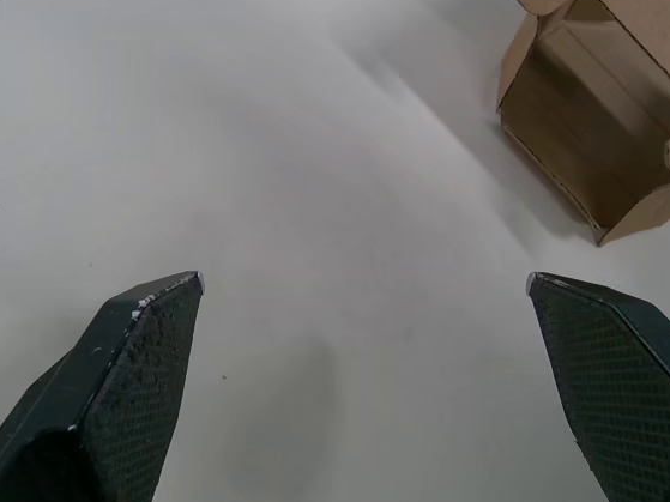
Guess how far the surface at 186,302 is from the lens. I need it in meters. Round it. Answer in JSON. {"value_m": 0.09}
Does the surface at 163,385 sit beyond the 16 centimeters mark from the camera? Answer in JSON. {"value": false}
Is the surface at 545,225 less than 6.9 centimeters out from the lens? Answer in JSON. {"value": false}
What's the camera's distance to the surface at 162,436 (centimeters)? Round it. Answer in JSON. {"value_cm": 8}
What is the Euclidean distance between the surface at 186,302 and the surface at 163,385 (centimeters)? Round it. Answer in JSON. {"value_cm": 2}
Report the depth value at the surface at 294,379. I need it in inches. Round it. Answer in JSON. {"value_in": 5}
